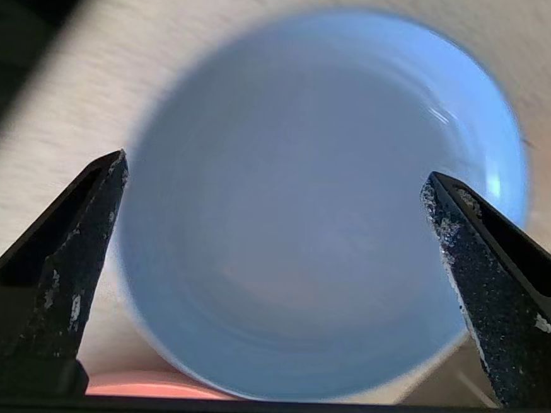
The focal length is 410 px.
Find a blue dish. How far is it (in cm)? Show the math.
Location: (289, 289)
Edges: (215, 386), (418, 24)
Size in the image = √((418 − 215)² + (386 − 24)²) = 415 px
Actual size ≈ 21.1 cm
Depth = focal length × actual size ÷ size in the image = 410 × 21.1 ÷ 415 = 20.8 cm
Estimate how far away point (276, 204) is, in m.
0.215
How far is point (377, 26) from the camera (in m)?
0.189
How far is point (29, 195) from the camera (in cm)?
20.0
